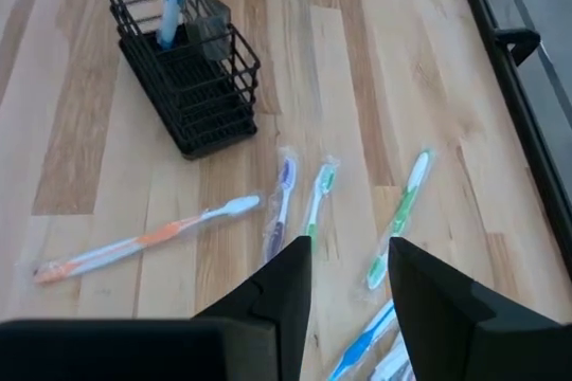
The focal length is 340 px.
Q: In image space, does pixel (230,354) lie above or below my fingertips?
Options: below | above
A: below
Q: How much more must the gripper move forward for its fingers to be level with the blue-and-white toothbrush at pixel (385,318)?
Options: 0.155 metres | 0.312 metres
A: 0.155 metres
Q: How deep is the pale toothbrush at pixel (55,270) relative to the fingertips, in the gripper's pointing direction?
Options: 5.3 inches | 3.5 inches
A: 5.3 inches
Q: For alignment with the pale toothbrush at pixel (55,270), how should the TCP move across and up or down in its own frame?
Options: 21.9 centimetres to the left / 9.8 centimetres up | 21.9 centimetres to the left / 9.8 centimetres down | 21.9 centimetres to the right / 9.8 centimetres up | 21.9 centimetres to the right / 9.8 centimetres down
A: 21.9 centimetres to the left / 9.8 centimetres down
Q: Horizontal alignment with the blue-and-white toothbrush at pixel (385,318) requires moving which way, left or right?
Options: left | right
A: right
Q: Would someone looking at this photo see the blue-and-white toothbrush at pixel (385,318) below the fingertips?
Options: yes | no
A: yes
